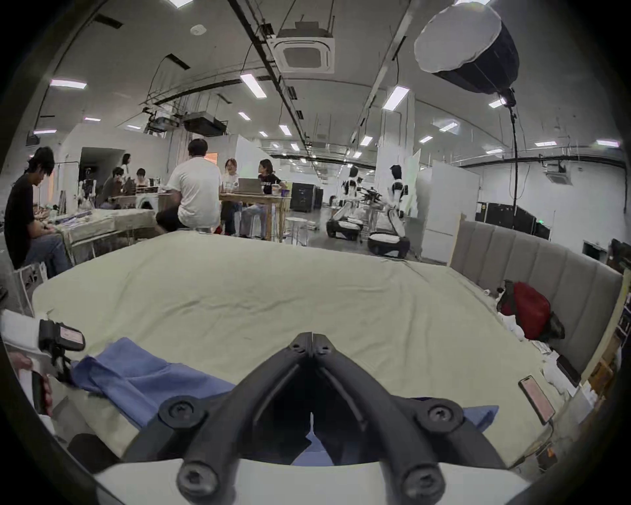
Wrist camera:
| more distant: the point at (270, 255) or the point at (179, 125) | point at (179, 125) |
| the point at (427, 145) range from camera (cm) | 592 |
| farther from viewpoint the point at (393, 185) vs the point at (250, 104) | point at (250, 104) |
| depth to the point at (332, 88) (cm) | 479 |
| depth reading for the point at (439, 234) (cm) | 274 |
| measured distance the point at (393, 185) to the point at (270, 255) (cm) | 254 |
